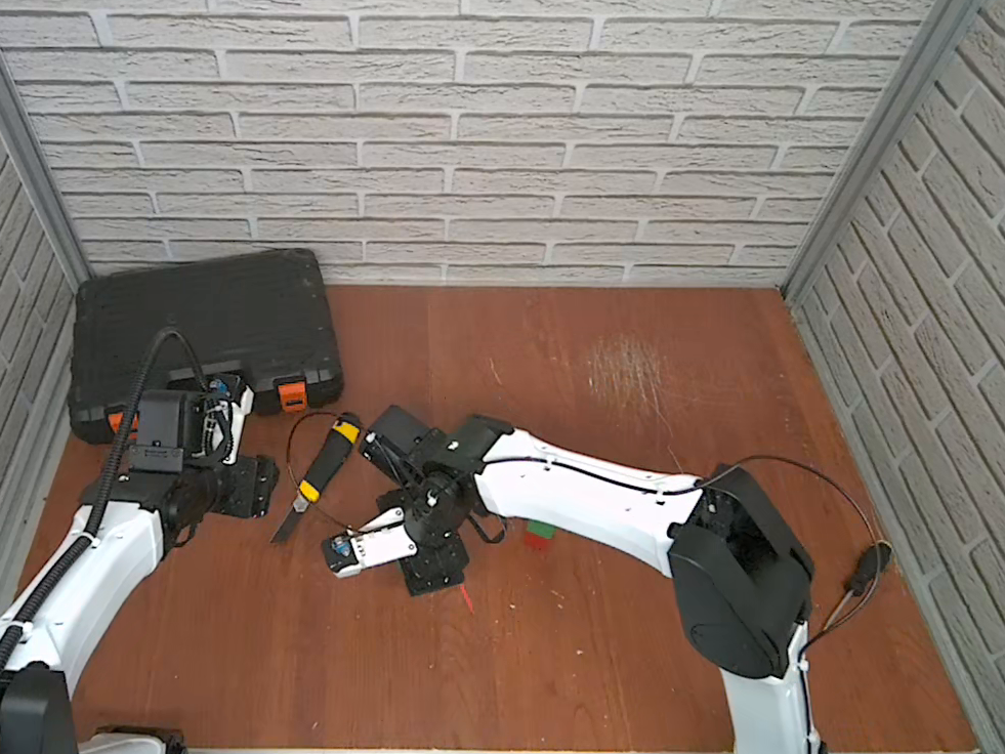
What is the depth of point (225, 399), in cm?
79.6
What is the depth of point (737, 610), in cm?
49.6
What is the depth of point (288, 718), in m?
0.816
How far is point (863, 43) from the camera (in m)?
0.954
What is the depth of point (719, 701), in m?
0.835
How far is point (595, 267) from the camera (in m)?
1.254
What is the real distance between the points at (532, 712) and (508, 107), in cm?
76.9
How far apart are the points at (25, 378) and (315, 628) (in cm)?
58.0
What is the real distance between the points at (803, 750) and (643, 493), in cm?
29.3
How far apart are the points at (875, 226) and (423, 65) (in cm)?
68.5
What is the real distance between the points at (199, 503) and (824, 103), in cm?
97.4
